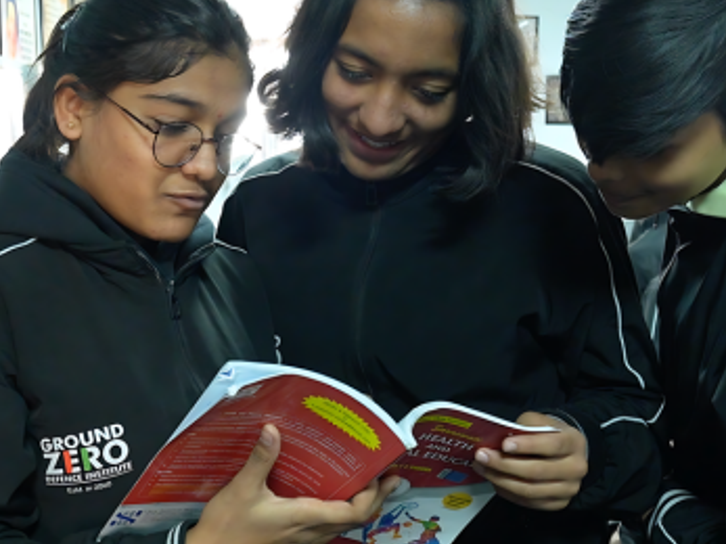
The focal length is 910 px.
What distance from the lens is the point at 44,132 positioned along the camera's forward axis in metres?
1.01

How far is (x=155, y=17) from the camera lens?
0.99 meters

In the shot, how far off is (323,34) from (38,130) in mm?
349

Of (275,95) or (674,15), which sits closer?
(674,15)

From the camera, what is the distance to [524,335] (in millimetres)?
1043

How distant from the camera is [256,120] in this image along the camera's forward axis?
124 cm

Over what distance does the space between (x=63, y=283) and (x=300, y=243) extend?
31 centimetres

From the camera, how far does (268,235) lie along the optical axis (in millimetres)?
1142

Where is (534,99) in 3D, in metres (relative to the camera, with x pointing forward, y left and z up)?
(1.18, -0.22, 0.23)

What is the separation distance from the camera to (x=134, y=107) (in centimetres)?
98

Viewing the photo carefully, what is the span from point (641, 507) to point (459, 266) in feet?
1.10

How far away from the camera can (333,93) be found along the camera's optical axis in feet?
3.60

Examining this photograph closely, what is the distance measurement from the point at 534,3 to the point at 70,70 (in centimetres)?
693

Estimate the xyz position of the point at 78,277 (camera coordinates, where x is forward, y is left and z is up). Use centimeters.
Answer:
(93, 29, -1)

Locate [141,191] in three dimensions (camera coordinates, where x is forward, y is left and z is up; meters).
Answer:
(0.99, 0.24, 0.09)

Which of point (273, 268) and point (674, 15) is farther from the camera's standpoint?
point (273, 268)

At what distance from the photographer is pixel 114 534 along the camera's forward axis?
0.84 m

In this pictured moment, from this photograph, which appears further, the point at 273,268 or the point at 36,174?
the point at 273,268

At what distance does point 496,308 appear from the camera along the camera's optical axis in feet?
3.40

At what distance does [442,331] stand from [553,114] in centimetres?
665

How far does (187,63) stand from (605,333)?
56 centimetres
